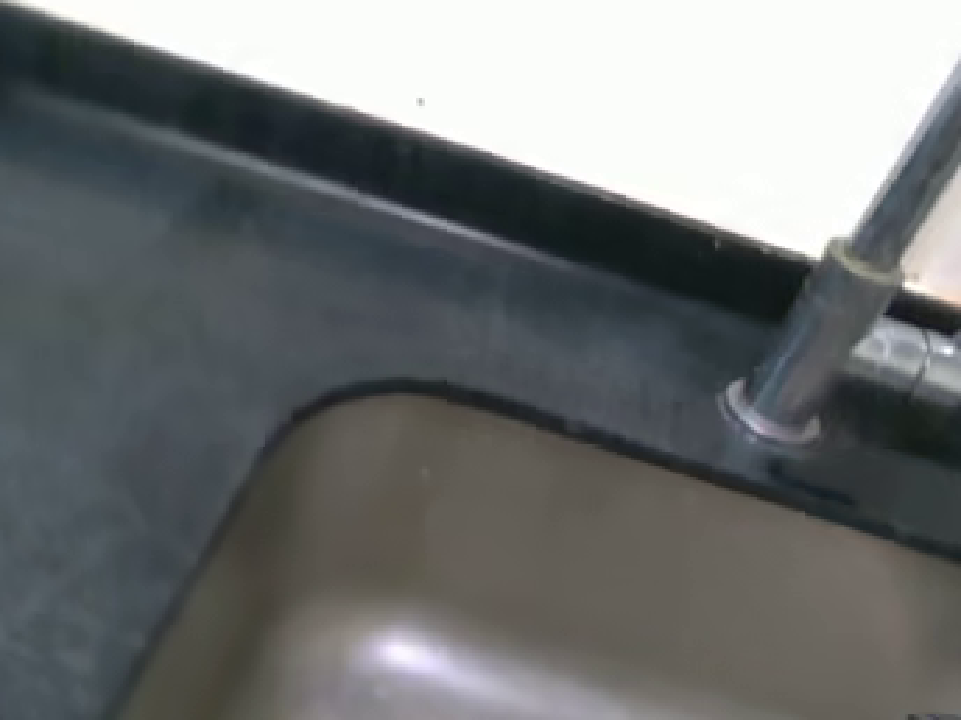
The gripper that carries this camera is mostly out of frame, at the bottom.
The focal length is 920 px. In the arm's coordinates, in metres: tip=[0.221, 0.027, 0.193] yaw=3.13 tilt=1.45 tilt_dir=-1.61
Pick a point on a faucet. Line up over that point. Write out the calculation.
Faucet: pixel (867, 274)
Spot straight below the gripper: below the image
Error right in the image ~ 0.172 m
Error up in the image ~ 0.272 m
Image right, in the arm's axes = (cos(yaw), sin(yaw)) = (cos(3.13), sin(3.13)) = (-1.000, 0.012)
Image up, in the arm's axes = (-sin(yaw), cos(yaw)) = (-0.012, -1.000)
Move = error right * image right + error up * image up = 0.172 * (-1.000, 0.012) + 0.272 * (-0.012, -1.000) = (-0.175, -0.270) m
Target = tip + move = (0.221, 0.027) + (-0.175, -0.270) = (0.046, -0.243) m
Distance to move = sqrt((-0.175)**2 + (-0.270)**2) = 0.322 m
Already lined up (within 0.02 m)? 0.322 >= 0.02, so no
